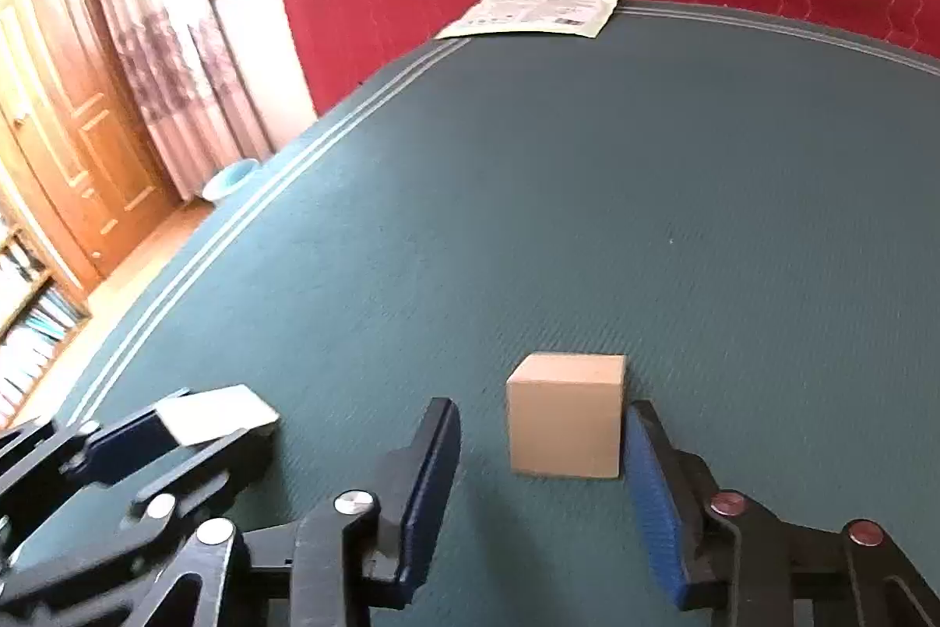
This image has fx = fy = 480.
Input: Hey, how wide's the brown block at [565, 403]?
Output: Close to 3.0 cm.
